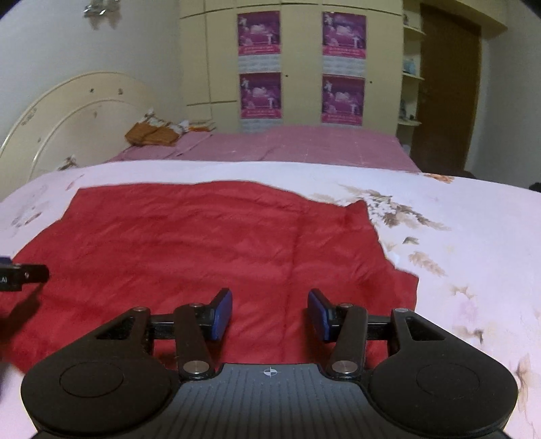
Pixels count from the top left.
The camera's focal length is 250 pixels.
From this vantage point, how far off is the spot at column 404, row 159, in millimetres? About 1232mm
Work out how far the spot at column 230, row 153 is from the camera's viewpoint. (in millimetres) About 1419mm
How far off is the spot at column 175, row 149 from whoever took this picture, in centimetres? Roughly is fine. About 153cm
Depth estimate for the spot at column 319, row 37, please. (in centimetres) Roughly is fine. About 167cm
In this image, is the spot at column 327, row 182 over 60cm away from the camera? Nope
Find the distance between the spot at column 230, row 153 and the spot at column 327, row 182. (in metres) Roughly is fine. About 1.11m
